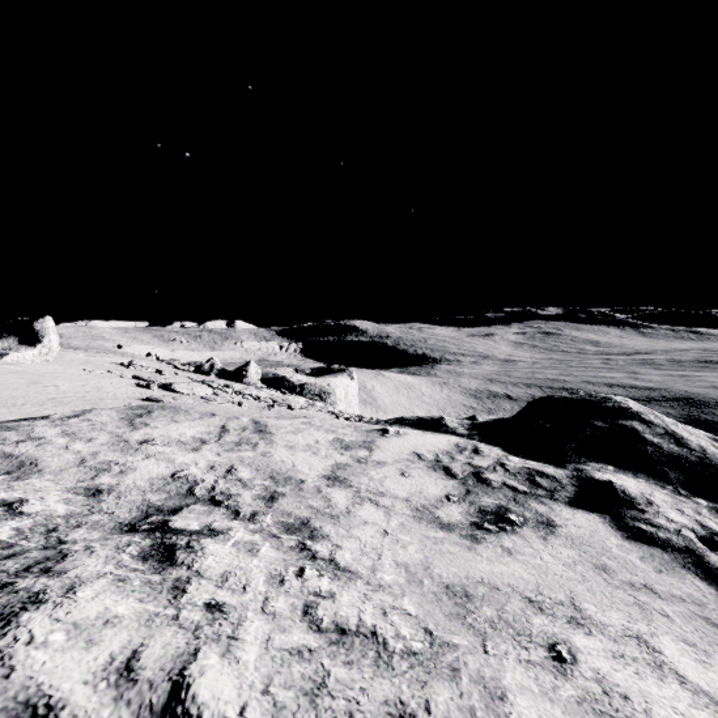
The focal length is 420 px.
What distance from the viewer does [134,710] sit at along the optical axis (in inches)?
113

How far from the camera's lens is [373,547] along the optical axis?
5555 millimetres

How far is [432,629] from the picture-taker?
4.17 metres

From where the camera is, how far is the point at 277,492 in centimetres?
689

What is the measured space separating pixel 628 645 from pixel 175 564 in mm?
4859

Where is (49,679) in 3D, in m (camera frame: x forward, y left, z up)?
(2.87, 2.01, -2.10)

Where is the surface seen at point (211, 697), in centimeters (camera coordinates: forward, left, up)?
(298, 101, -235)

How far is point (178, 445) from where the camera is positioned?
862cm

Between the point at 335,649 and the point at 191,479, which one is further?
the point at 191,479

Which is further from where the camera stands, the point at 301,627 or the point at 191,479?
the point at 191,479

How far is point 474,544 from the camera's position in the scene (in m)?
6.04

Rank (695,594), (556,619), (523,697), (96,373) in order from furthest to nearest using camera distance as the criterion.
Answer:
(96,373) > (695,594) > (556,619) > (523,697)

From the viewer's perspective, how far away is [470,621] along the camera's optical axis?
439 centimetres

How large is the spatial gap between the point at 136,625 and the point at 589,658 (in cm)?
419

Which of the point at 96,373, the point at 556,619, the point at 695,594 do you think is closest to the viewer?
the point at 556,619

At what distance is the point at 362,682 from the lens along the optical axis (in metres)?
3.43

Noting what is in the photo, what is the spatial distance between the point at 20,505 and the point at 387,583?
4.56 meters

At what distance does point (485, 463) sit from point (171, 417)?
24.3 feet

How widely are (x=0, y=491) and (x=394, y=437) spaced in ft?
24.1

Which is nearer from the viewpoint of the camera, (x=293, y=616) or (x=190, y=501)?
(x=293, y=616)

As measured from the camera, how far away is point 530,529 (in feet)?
21.9

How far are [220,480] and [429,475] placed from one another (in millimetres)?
3929

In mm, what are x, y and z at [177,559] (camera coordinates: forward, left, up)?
(4535, 1892, -2112)
